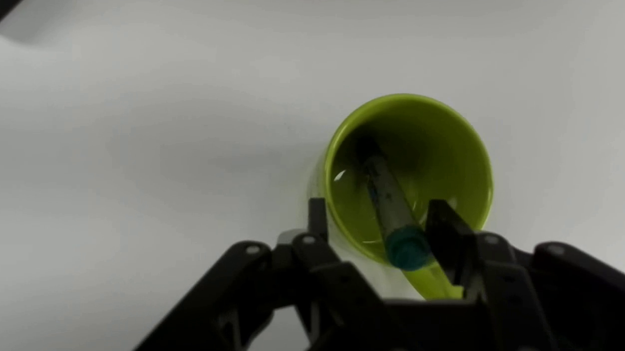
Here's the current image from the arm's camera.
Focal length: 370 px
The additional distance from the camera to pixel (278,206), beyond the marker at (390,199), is 0.076 m.
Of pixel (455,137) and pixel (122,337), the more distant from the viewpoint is pixel (122,337).
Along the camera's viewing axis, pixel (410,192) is 0.265 m out.
